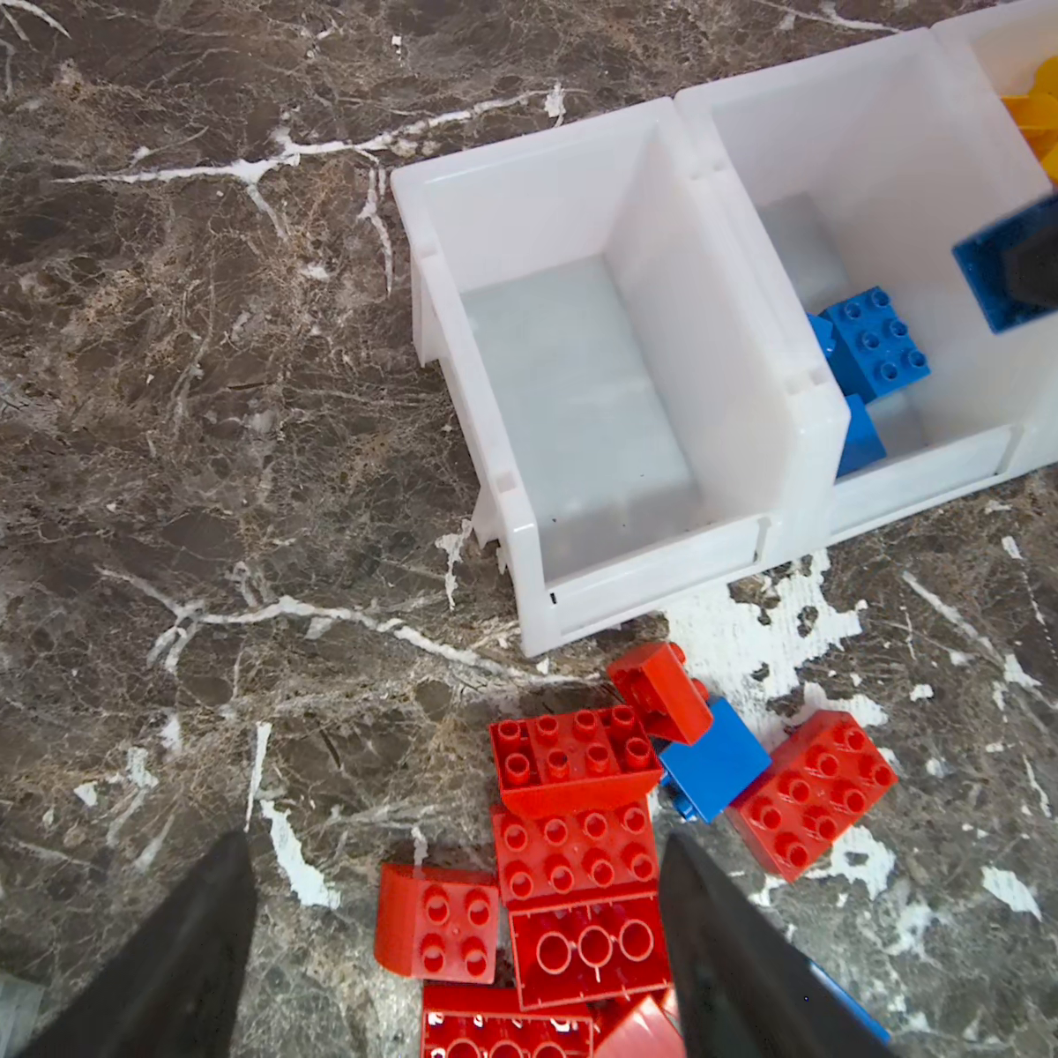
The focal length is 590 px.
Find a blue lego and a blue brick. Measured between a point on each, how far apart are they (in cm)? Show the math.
Blue lego: pixel (711, 769), depth: about 24.6 cm
Blue brick: pixel (864, 450), depth: about 27.5 cm
Gap across the image: about 15.3 cm
Depth gap = 27.5 - 24.6 = 2.9 cm
Straight-line distance = sqrt(gap across the image^2 + depth gap^2) = sqrt(15.3^2 + 2.9^2) = 15.6 cm
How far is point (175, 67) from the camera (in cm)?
32.8
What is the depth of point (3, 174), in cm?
30.9
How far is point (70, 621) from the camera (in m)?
0.263
